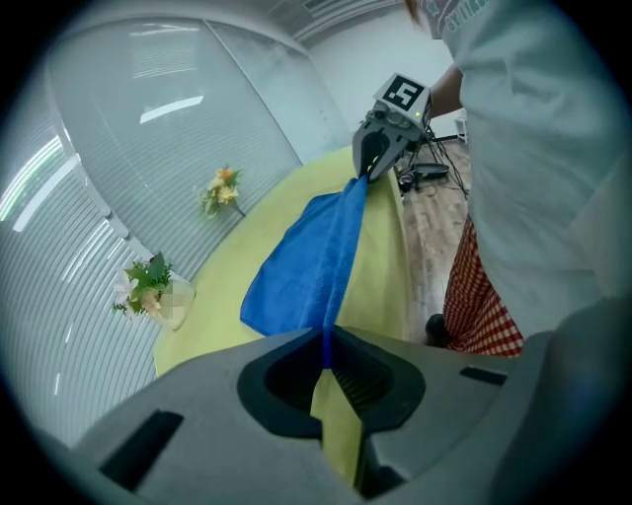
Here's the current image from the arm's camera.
Prompt: Is the spot at pixel (218, 243) more remote from the camera than the spot at pixel (443, 280)?
Response: No

Prompt: Is the spot at pixel (292, 159) more in the foreground than the spot at pixel (313, 273)?
Response: No

Prompt: More than 93 cm between the camera and the spot at pixel (292, 187)?
Response: No

Prompt: How far from the camera would you say the spot at pixel (267, 331) is?
Response: About 15.2 cm

Prompt: I'd like the distance from the camera to the spot at pixel (444, 213).
Response: About 107.4 cm

Prompt: How much distance lies between the spot at pixel (313, 273) and the spot at pixel (292, 187), point to point?
Response: About 49.3 cm

Prompt: how far is it the spot at pixel (218, 243) to the spot at pixel (443, 280)
Response: About 123.4 cm

